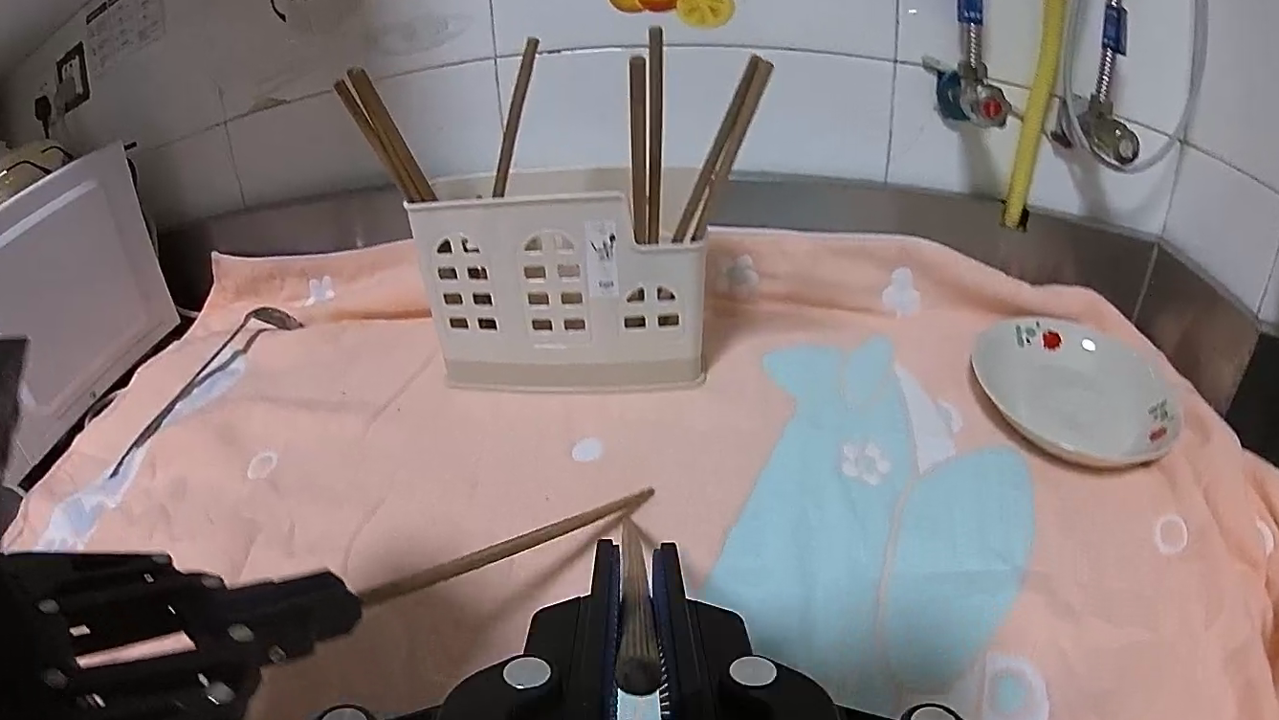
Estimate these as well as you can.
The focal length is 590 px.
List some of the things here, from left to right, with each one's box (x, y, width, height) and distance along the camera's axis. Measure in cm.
1. white plastic basket: [407, 169, 300, 222]; 36.6 cm
2. metal water valve: [924, 60, 89, 68]; 34.0 cm
3. white plate: [972, 317, 210, 151]; 36.2 cm

